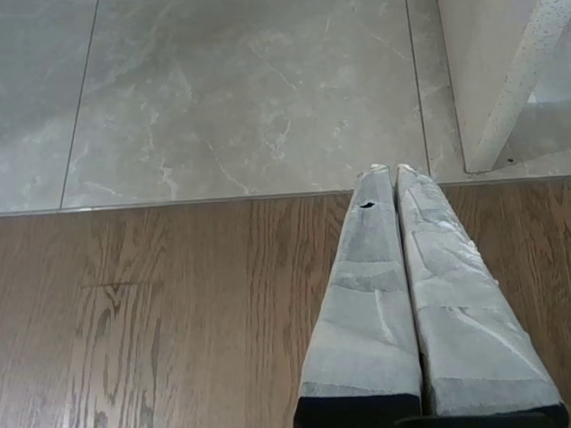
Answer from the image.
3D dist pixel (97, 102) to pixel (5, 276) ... 32.6cm
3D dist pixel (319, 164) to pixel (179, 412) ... 42.2cm
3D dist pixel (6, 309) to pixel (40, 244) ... 10.6cm
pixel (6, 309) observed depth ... 80.1cm
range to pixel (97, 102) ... 92.4cm
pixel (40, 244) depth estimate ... 83.3cm
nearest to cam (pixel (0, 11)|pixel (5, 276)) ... pixel (5, 276)
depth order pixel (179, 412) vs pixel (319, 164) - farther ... pixel (319, 164)
